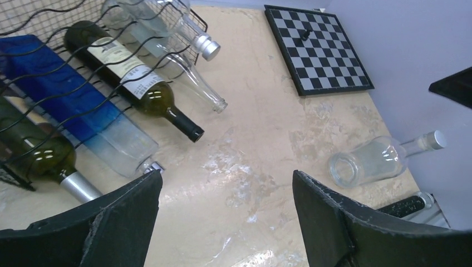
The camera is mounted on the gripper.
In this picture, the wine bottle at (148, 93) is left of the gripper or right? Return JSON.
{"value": "left"}
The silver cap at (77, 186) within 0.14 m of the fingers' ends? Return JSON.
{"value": false}
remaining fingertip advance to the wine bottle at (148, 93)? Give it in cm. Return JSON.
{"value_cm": 24.7}
